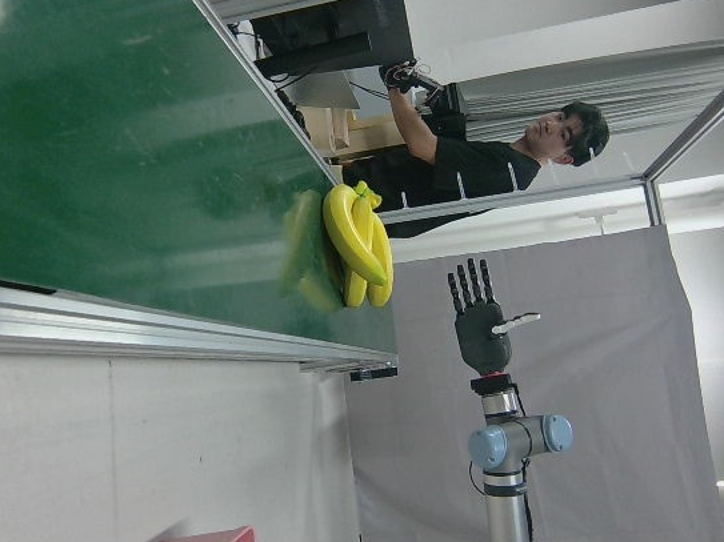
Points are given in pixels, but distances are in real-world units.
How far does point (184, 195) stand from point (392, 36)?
1075 millimetres

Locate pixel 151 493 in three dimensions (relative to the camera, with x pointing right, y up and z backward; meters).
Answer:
(-0.239, -0.253, -0.696)

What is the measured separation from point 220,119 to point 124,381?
33.9cm

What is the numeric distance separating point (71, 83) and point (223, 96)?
232mm

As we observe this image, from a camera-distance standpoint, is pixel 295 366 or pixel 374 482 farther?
pixel 374 482

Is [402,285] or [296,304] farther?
[402,285]

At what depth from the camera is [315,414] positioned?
144.1 cm

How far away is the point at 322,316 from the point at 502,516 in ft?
2.18

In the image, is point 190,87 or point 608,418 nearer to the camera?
point 190,87

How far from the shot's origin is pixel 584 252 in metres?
1.72

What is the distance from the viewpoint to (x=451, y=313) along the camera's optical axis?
1.77 meters

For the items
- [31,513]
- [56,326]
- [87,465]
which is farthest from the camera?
[87,465]

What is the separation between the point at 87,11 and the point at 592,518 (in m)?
1.69

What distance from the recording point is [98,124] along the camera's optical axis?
0.30 metres

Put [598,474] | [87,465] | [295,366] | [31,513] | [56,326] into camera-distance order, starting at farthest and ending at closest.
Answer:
[598,474] → [295,366] → [87,465] → [31,513] → [56,326]

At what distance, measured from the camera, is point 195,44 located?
0.46 metres

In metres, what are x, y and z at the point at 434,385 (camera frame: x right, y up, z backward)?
(0.202, -0.322, -1.746)

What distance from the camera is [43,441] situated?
53.3 cm

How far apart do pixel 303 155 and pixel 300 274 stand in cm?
17.2

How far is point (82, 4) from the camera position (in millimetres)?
298

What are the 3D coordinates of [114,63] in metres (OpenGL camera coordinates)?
(-0.133, 0.112, -0.323)

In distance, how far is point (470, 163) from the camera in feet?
6.19

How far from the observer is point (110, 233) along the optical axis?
0.980 ft
